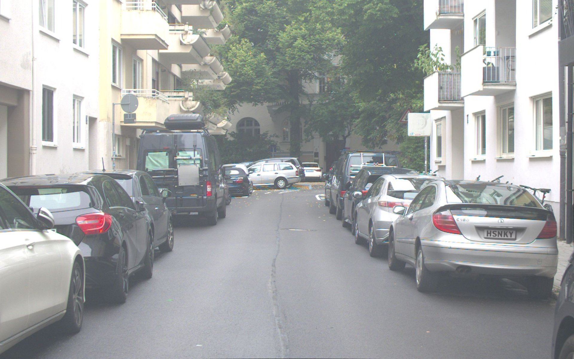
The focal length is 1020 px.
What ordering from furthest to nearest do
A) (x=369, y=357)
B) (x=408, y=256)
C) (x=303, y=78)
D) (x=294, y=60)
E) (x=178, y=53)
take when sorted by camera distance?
(x=303, y=78) > (x=294, y=60) > (x=178, y=53) > (x=408, y=256) > (x=369, y=357)

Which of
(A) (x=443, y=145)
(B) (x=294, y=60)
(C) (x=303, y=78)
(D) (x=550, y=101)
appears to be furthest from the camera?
(C) (x=303, y=78)

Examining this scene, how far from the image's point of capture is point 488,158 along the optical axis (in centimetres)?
2951

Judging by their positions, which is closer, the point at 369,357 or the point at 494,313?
the point at 369,357

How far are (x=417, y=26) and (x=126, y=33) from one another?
56.4ft

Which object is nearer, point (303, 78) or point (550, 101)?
point (550, 101)

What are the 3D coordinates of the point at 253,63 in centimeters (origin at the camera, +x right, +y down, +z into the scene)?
(-210, -753, 6906)

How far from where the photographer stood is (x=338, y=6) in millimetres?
41142

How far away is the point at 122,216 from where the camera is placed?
10861 mm

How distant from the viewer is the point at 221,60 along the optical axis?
169 ft

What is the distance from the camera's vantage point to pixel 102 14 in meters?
30.7

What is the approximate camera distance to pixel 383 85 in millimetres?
48180

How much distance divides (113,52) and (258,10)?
3966cm

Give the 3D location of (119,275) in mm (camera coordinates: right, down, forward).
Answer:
(-1751, 1039, 10801)

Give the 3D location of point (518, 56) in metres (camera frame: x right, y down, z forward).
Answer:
(6.05, -3.07, 26.51)

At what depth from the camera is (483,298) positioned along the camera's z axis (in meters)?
12.8

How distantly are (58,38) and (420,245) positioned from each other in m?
14.8

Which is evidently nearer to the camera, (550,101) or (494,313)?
(494,313)

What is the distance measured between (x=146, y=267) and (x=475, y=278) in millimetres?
4075

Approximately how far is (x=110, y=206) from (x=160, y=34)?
2387 centimetres

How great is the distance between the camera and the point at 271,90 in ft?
230

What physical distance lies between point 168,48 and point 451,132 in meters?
10.7

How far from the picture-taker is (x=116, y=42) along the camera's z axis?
31.7 meters
